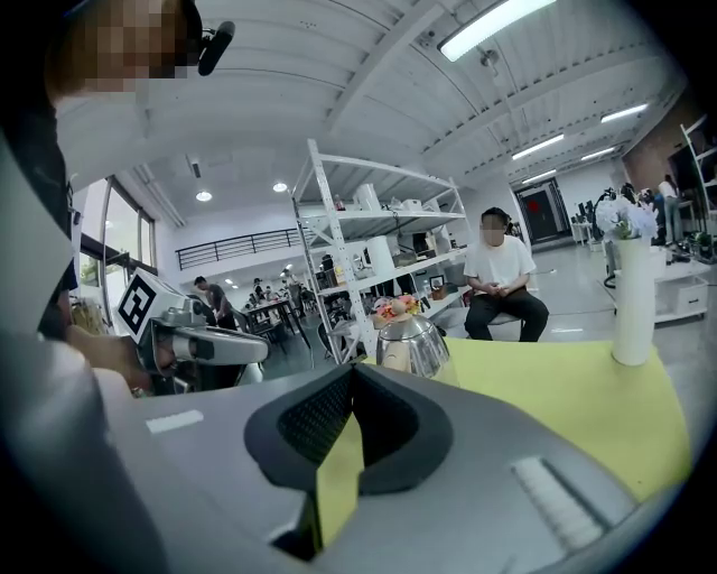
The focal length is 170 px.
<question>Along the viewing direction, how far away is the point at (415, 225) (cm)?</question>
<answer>178.4 centimeters</answer>
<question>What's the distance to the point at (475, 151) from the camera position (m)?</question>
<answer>2.638 meters</answer>
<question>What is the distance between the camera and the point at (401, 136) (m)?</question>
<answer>2.057 meters</answer>
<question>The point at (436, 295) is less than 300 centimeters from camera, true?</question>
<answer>yep</answer>
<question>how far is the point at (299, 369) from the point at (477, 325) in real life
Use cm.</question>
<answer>170.7 centimeters</answer>
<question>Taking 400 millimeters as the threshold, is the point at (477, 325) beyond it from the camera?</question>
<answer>yep</answer>
